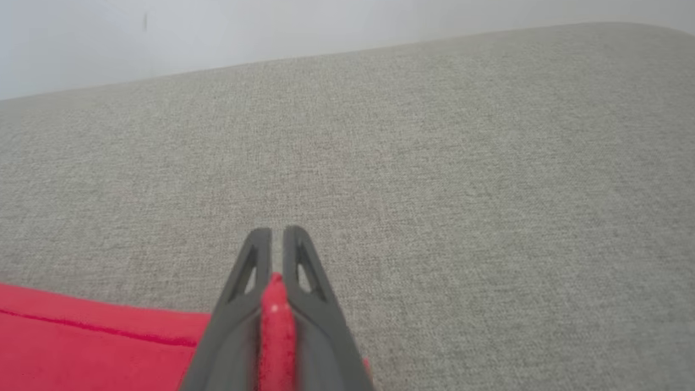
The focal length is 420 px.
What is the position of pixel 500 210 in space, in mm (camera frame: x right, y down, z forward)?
(62, 6, 177)

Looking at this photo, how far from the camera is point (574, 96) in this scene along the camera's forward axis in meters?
0.249

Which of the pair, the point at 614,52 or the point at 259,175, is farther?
the point at 614,52

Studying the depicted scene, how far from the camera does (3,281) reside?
0.148m

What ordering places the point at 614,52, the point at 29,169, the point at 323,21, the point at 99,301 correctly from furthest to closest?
the point at 323,21 → the point at 614,52 → the point at 29,169 → the point at 99,301

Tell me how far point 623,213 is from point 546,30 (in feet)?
0.754

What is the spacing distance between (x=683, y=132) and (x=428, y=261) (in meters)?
0.159

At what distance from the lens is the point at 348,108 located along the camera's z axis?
0.246 metres

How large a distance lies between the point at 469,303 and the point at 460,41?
0.787 ft

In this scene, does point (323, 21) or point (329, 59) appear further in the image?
point (323, 21)

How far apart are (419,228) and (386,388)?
0.219 ft

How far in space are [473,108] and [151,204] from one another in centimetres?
17.6

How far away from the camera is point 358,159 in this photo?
20.5 cm

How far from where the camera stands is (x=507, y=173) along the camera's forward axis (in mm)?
196

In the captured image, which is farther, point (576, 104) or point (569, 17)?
point (569, 17)

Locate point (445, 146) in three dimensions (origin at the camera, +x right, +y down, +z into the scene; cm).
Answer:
(4.7, -2.3, 21.2)

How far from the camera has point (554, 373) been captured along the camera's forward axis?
0.414 feet

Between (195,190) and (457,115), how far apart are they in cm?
14.3

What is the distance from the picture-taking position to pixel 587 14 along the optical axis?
0.492 metres

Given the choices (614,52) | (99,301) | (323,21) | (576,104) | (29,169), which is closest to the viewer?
(99,301)

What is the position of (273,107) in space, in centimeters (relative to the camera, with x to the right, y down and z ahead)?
(-4.4, -5.3, 25.1)

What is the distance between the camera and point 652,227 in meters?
0.171

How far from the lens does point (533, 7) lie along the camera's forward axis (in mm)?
480
